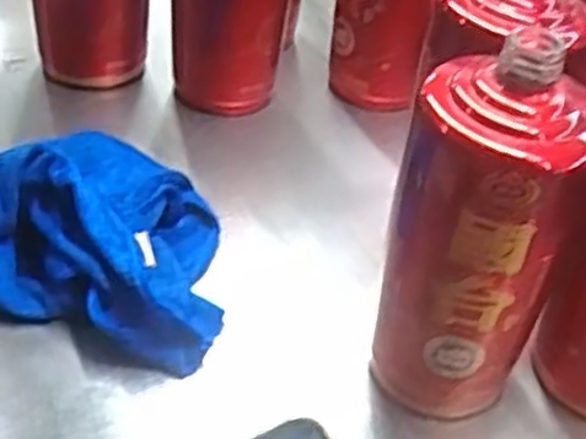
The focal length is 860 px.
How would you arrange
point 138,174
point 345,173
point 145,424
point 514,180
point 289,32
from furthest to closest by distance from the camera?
1. point 289,32
2. point 345,173
3. point 138,174
4. point 145,424
5. point 514,180

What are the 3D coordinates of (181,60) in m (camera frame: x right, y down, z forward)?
(-0.080, -0.115, 0.626)

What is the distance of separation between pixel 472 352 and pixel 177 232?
0.656ft

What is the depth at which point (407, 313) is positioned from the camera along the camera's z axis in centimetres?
40.4

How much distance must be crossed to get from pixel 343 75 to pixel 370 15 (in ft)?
0.20

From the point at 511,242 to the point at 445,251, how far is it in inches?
1.14

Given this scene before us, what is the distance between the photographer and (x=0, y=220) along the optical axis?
463 mm

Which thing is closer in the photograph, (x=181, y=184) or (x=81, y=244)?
(x=81, y=244)

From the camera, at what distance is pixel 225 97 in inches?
24.49

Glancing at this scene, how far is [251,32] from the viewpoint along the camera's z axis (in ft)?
1.91

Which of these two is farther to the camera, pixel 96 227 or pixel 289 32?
pixel 289 32

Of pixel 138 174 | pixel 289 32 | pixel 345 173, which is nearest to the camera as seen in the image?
pixel 138 174

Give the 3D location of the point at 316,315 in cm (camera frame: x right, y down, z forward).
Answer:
(1.4, 5.4, 49.0)

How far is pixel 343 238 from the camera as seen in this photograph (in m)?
0.54

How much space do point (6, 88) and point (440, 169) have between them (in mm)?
1335

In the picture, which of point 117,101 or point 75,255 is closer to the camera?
point 75,255

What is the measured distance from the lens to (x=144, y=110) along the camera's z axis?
65.2 cm

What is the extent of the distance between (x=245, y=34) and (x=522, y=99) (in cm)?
28.3

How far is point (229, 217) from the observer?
552mm

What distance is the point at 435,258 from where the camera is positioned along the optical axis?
37.2 cm

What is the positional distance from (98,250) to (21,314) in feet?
0.18

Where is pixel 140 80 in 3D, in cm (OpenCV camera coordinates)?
(-11.3, -10.4, 64.9)

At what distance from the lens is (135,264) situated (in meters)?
0.45
